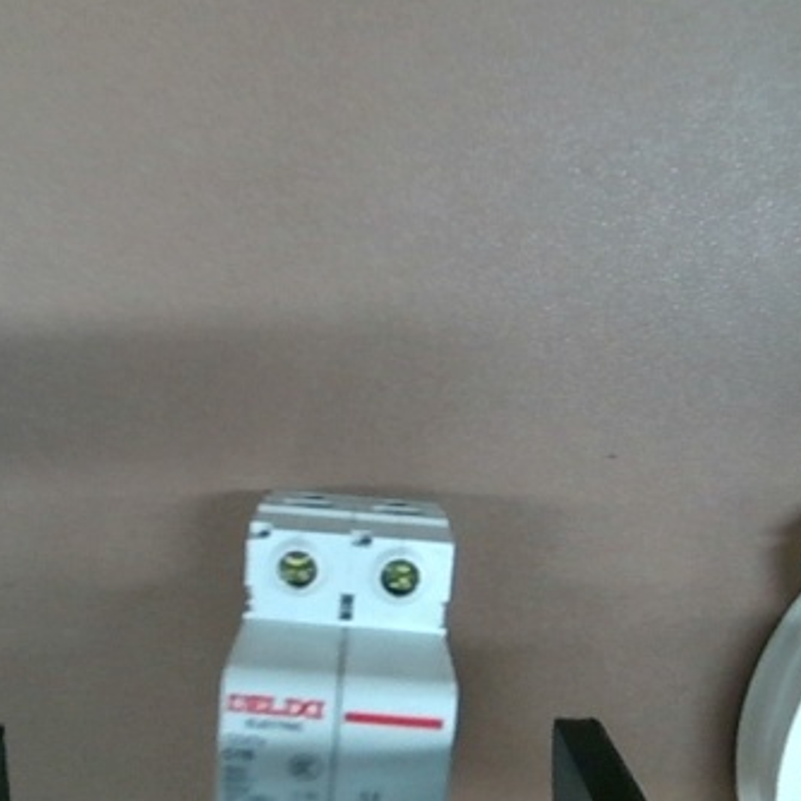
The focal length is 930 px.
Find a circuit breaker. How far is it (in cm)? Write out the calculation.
Location: (339, 699)
Endpoints: (218, 722), (453, 740)
Size in pixels = sqrt((453 - 218)**2 + (740 - 722)**2) = 236 px
Actual size ~ 3.7 cm
Distance from the camera = focal length * actual size / size in pixels = 930 * 3.7 / 236 = 14.6 cm
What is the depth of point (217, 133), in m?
0.192
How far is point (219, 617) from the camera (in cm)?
20.4
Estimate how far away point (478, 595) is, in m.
0.202
